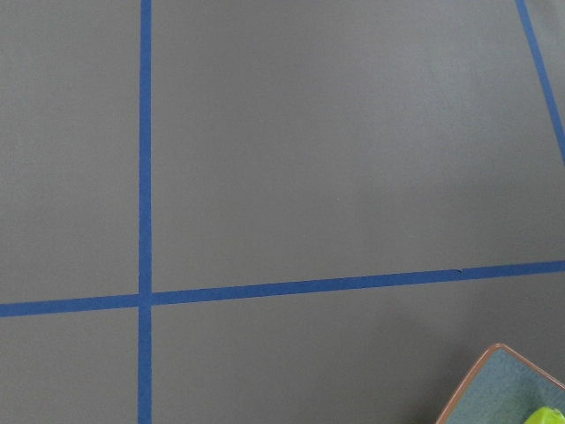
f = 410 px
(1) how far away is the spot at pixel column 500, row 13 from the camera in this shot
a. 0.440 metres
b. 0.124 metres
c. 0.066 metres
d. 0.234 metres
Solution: a
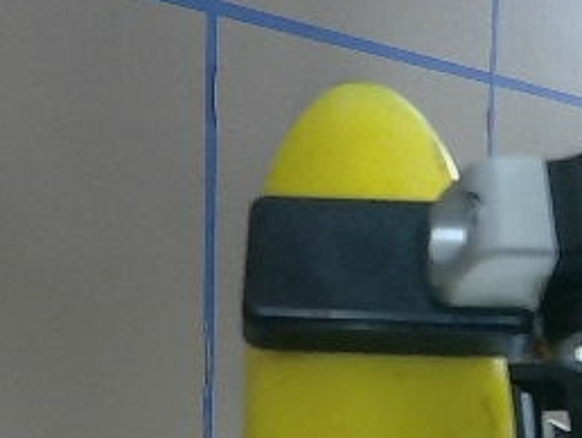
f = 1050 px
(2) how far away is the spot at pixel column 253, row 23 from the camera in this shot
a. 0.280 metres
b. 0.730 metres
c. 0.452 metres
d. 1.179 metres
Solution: b
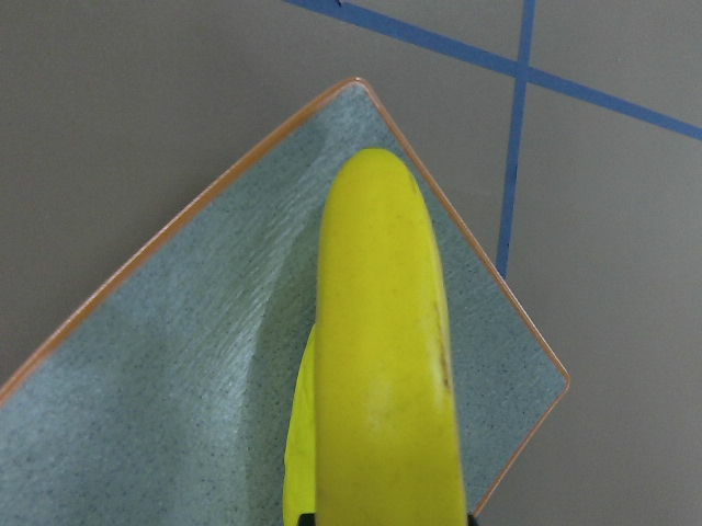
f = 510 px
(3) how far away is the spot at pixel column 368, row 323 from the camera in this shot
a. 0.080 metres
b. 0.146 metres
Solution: b
